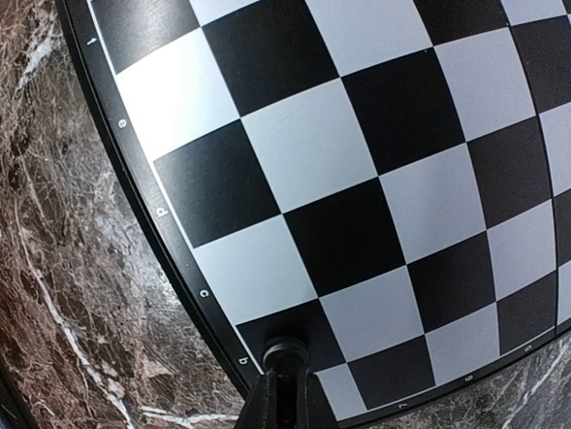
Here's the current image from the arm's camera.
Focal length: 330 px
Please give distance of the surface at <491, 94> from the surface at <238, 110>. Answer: 8.1 centimetres
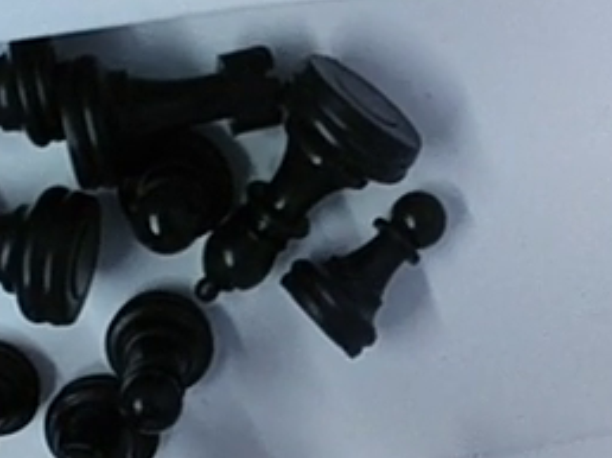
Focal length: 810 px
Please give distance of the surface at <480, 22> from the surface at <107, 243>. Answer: 6.2 centimetres
